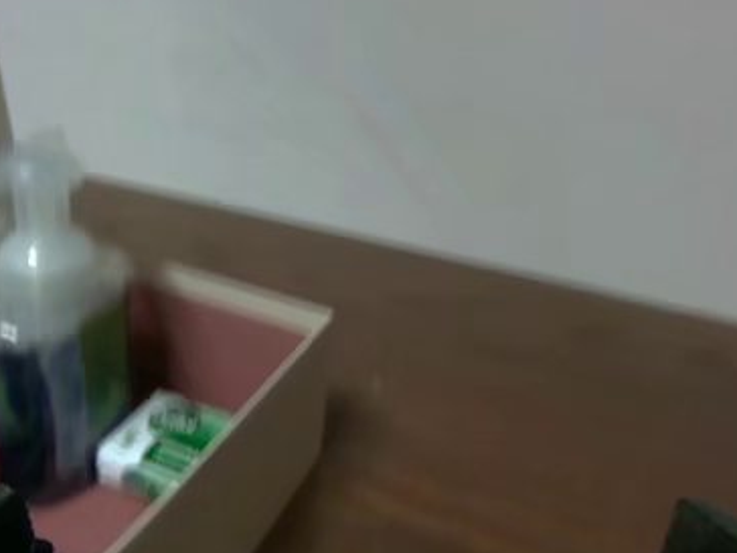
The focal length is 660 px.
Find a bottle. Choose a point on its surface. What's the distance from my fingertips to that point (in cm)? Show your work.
Where the fingertips would meet: at (336, 548), depth ≈ 9.5 cm
Bottle: at (49, 327), depth ≈ 28.1 cm
Forward = object depth - fingertip depth = 28.1 - 9.5 = 18.6 cm
Right of the fingertips ≈ -12.3 cm
Down from the fingertips ≈ -2.6 cm
Total distance = sqrt(forward^2 + right^2 + down^2) = sqrt(18.6^2 + (-12.3)^2 + (-2.6)^2) = 22.5 cm
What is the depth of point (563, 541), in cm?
33.1
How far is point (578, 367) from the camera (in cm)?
47.9
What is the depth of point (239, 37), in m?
0.613
